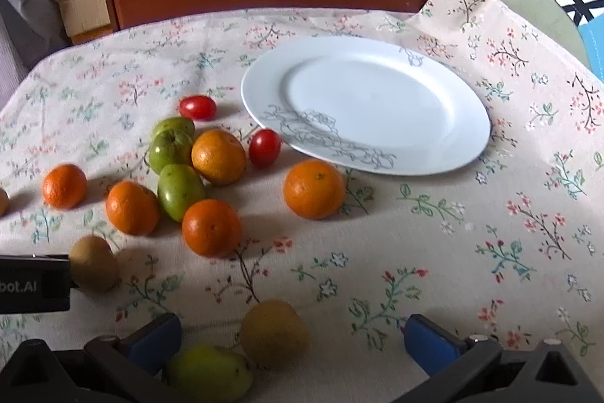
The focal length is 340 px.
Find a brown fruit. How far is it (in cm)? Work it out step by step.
Position in the image: (273, 332)
Opposite edges: (252, 306), (291, 364)
Span in pixels = sqrt((291 - 252)^2 + (364 - 306)^2) = 70 px
Physical span: about 3.0 cm
Distance from the camera = focal length * physical span / span in pixels = 340 * 3.0 / 70 = 14.6 cm
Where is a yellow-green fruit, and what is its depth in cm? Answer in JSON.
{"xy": [209, 376], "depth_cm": 12.1}
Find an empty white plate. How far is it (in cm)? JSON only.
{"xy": [458, 148], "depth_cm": 22.0}
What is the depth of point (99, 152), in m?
0.23
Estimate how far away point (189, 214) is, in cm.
16.6
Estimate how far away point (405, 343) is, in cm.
14.1
